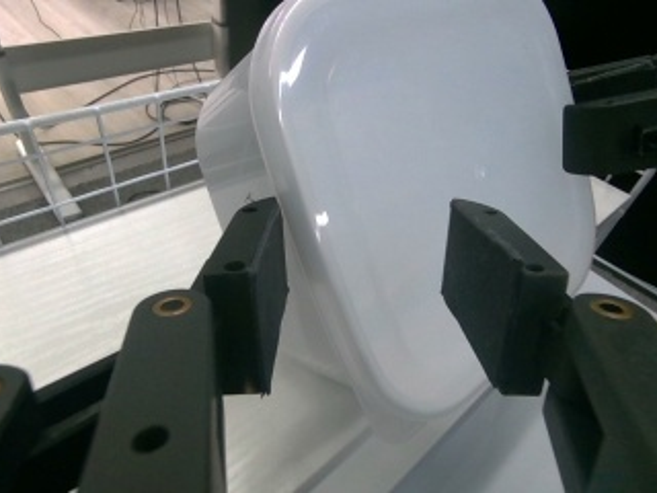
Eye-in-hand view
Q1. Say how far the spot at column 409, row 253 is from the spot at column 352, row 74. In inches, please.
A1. 2.7in.

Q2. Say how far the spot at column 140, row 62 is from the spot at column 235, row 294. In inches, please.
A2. 66.6in.

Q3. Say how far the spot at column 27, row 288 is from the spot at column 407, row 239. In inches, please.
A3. 15.5in.

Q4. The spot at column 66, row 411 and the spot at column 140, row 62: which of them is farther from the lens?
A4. The spot at column 140, row 62.

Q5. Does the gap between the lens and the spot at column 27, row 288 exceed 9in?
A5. Yes.

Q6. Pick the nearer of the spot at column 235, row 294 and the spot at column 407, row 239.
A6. The spot at column 235, row 294.

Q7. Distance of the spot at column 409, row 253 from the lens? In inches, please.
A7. 6.6in.

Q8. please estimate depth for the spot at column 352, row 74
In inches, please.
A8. 6.1in.

